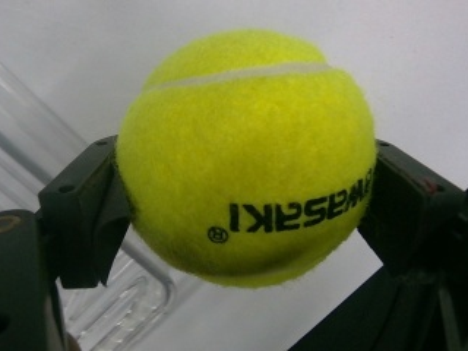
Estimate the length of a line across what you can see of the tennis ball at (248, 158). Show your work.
Real size ≈ 5.4 cm
Edge pixels: (127, 191), (371, 125)
Apparent size = √((371 - 127)² + (191 - 125)²) = 253 px
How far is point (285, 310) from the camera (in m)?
0.21
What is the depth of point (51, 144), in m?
0.17
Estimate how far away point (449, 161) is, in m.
0.21
